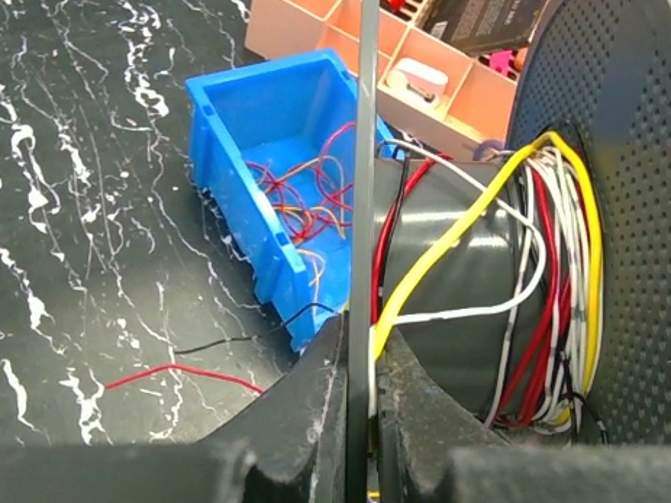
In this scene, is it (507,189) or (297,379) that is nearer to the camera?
(297,379)

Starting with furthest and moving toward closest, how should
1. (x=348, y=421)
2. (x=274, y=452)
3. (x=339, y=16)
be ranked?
(x=339, y=16) > (x=348, y=421) > (x=274, y=452)

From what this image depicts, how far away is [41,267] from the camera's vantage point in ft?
1.809

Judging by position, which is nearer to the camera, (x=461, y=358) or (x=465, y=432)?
(x=465, y=432)

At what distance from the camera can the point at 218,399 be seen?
0.534 meters

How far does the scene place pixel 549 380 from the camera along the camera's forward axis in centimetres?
15.8

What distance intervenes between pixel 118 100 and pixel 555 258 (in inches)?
23.37

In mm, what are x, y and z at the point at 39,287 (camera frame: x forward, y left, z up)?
(542, 249, -31)

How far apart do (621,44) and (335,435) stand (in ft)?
0.382

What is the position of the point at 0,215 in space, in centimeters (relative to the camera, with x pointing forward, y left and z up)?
(56.5, 29.2, 3.2)

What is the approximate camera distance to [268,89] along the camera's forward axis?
59.9 cm

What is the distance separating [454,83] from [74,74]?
405mm

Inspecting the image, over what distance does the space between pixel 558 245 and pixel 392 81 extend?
59.2 cm

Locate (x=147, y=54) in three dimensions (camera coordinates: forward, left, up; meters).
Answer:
(0.693, 0.203, 0.214)

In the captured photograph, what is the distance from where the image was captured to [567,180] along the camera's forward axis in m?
0.164

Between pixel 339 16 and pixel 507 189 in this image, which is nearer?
pixel 507 189

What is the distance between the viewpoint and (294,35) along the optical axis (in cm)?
69.3

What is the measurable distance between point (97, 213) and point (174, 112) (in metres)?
0.144

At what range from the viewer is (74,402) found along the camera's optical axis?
505 mm

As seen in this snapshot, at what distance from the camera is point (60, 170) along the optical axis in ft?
1.971

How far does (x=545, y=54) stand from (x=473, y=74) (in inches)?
20.97

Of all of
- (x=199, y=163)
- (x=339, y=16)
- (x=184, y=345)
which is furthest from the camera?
(x=339, y=16)

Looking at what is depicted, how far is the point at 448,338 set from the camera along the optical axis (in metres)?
0.160
